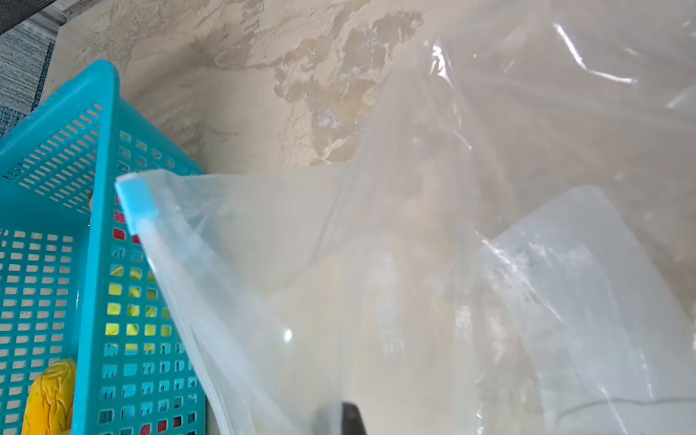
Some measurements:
Query: What's the 3D distance the spot at pixel (217, 50) to the spot at pixel (57, 63)?
Result: Around 0.403 metres.
Query: Would you say the spot at pixel (52, 321) lies more than 0.3 metres from where the camera is?
Result: Yes.
Query: Estimate the camera's range to the spot at pixel (106, 201).
Result: Maybe 0.221 metres.
Query: Give the depth of the spot at pixel (157, 102) relative to the camera.
Result: About 0.411 metres from the camera.
Query: What's the straight distance from the spot at pixel (4, 189) over to the spot at pixel (46, 176)?
Result: Estimated: 0.051 metres.
Query: Does the spot at pixel (217, 50) appear closer to the camera than the spot at pixel (57, 63) in this picture?
Result: Yes.
Query: camera to the spot at pixel (46, 176) distance pls
Result: About 0.358 metres.
Query: Estimate depth: the spot at pixel (4, 189).
Result: Estimated at 0.368 metres.
